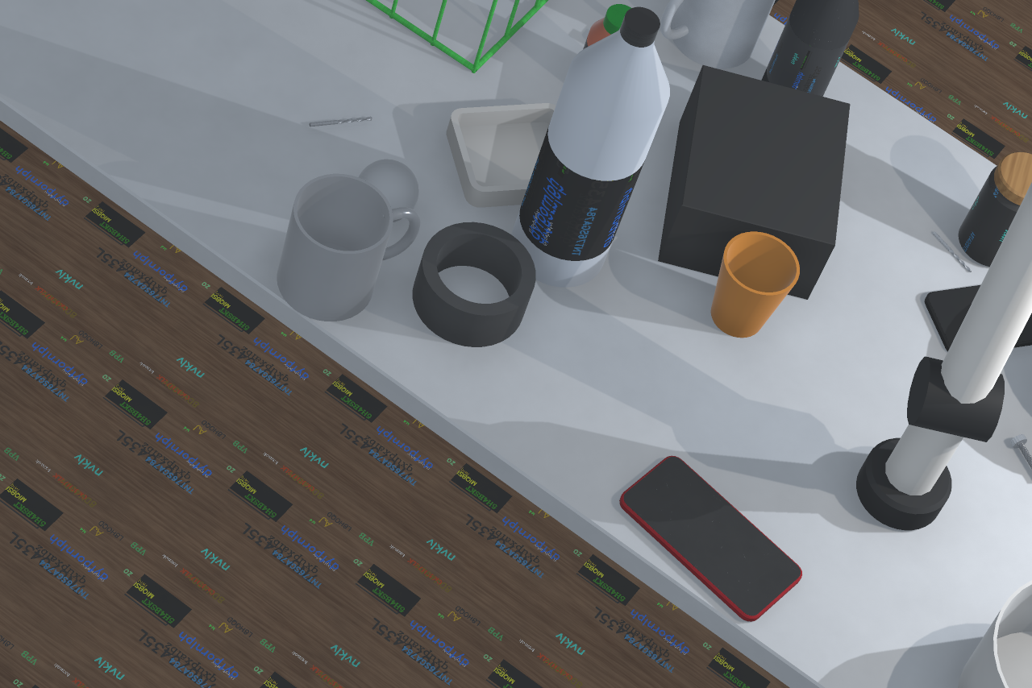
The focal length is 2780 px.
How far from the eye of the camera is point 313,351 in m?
3.222

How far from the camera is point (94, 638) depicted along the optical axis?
2948mm

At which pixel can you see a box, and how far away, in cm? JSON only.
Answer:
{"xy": [755, 173], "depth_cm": 249.9}

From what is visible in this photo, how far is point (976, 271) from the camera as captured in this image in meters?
2.603

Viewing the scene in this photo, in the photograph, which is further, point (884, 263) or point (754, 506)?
point (884, 263)

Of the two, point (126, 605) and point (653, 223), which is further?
point (126, 605)

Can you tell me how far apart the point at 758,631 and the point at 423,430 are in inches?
36.78

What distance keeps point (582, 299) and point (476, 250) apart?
10.7 centimetres

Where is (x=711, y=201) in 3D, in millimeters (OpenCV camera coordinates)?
(174, -127, 2469)

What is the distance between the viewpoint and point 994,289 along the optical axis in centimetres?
220.3

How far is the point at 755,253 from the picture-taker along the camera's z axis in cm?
248.2

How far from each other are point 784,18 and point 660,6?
1.012 m

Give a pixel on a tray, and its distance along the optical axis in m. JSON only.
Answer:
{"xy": [497, 150], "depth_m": 2.559}

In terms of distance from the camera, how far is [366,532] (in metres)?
3.095

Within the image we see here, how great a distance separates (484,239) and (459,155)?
0.386 ft

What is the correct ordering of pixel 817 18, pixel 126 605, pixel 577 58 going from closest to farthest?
pixel 577 58 → pixel 817 18 → pixel 126 605

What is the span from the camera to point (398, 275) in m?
2.455

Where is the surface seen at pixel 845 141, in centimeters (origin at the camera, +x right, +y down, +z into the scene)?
(30.2, -18.6, 254.6)

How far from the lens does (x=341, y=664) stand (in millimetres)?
2993
